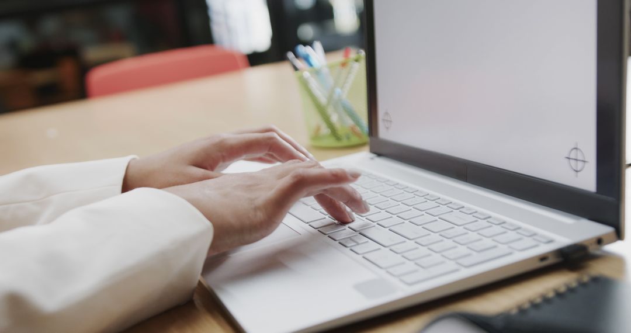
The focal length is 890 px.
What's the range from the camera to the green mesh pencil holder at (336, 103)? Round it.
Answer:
Around 1.10m
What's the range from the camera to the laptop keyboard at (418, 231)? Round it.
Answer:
Around 0.75m
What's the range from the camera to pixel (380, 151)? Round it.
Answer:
Around 0.99m
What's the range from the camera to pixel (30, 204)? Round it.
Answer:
Around 0.82m
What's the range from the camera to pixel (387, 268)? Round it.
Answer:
Around 0.70m
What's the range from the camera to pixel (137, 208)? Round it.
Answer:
Around 0.72m
